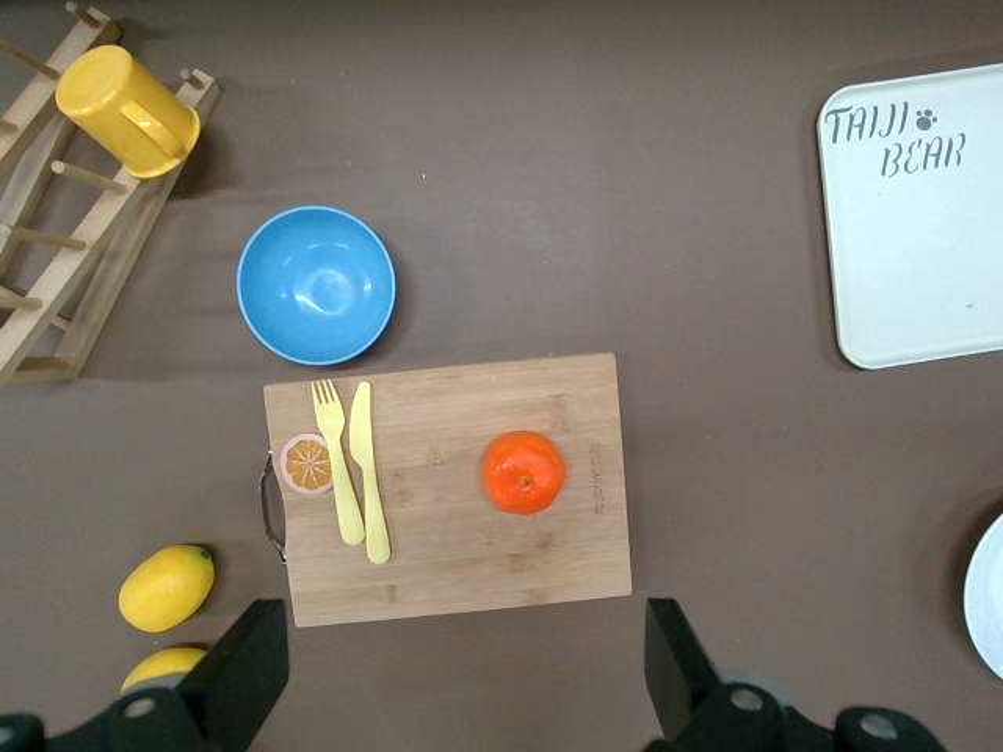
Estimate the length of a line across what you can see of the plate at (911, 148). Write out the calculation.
Actual size ≈ 26.5 cm
Edges: (908, 79), (935, 358)
Size in pixels = √((935 − 908)² + (358 − 79)²) = 280 px
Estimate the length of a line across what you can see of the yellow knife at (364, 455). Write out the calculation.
Actual size ≈ 16.4 cm
Edges: (357, 391), (377, 562)
Size in pixels = √((377 − 357)² + (562 − 391)²) = 172 px
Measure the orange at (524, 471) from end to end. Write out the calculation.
Actual size ≈ 7.0 cm
Edges: (524, 431), (524, 513)
Size in pixels = 513 − 431 = 82 px
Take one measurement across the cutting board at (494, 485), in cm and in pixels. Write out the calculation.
Actual size ≈ 32.2 cm
Edges: (284, 505), (622, 474)
Size in pixels = √((622 − 284)² + (505 − 474)²) = 339 px
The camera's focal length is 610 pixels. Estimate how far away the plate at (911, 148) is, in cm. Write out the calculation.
Distance from the camera = focal length × actual size ÷ size in pixels = 610 × 26.5 ÷ 280 = 57.7 cm
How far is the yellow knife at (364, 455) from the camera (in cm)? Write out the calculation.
Distance from the camera = focal length × actual size ÷ size in pixels = 610 × 16.4 ÷ 172 = 58.2 cm
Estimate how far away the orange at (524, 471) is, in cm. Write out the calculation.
Distance from the camera = focal length × actual size ÷ size in pixels = 610 × 7.0 ÷ 82 = 52.1 cm
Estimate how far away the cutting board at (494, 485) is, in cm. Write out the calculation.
Distance from the camera = focal length × actual size ÷ size in pixels = 610 × 32.2 ÷ 339 = 57.9 cm
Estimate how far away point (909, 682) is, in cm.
61.9
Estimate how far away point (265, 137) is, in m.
0.55
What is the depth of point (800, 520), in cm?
60.0
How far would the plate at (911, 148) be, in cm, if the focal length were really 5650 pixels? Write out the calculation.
Distance from the camera = focal length × actual size ÷ size in pixels = 5650 × 26.5 ÷ 280 = 534.7 cm
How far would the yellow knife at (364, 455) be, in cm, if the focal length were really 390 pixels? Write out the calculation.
Distance from the camera = focal length × actual size ÷ size in pixels = 390 × 16.4 ÷ 172 = 37.2 cm
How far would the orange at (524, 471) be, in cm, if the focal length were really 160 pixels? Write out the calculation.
Distance from the camera = focal length × actual size ÷ size in pixels = 160 × 7.0 ÷ 82 = 13.7 cm
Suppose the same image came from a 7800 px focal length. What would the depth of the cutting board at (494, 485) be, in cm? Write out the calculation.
Distance from the camera = focal length × actual size ÷ size in pixels = 7800 × 32.2 ÷ 339 = 740.9 cm
